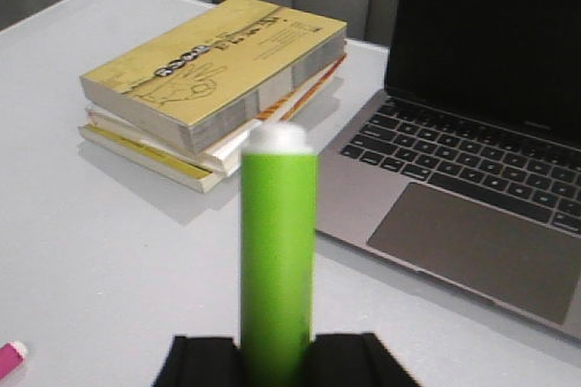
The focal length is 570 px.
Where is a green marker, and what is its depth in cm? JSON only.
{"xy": [277, 163], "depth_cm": 9.7}
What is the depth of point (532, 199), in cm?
44.3
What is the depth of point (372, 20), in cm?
93.2
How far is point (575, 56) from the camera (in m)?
0.462
